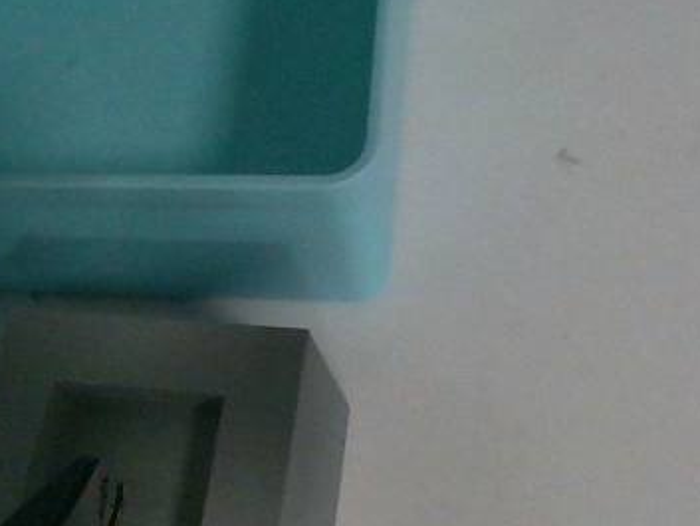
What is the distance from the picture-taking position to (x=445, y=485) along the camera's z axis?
26.9 cm

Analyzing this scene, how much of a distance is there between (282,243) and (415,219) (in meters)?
0.084

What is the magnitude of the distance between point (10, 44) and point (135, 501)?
26.8 cm

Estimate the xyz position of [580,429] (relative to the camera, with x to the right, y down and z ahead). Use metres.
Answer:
(0.079, 0.057, 0.271)

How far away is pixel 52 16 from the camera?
38.5 centimetres

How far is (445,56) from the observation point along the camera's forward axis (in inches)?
13.60

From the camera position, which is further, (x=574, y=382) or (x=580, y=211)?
(x=580, y=211)

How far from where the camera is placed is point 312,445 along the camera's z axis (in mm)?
221

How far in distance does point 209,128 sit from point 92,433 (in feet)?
0.545

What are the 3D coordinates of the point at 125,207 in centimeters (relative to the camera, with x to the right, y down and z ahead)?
(-6.4, -1.6, 22.6)

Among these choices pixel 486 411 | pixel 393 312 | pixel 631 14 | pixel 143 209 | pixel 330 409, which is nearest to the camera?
pixel 143 209

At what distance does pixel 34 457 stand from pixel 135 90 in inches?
7.89

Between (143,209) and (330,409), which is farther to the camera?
(330,409)

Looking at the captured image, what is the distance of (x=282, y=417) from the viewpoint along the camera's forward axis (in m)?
0.197

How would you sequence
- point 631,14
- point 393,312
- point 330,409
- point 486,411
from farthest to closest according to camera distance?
point 631,14, point 393,312, point 486,411, point 330,409

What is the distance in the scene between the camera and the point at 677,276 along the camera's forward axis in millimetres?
290

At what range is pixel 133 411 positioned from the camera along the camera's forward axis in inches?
8.45

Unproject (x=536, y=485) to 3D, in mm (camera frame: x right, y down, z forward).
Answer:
(63, 75, 265)

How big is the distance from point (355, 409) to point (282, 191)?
0.350ft

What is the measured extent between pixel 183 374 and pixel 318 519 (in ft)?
0.212

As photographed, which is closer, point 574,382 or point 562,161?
point 574,382

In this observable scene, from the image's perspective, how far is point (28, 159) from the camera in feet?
1.155

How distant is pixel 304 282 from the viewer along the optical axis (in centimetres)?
28.1
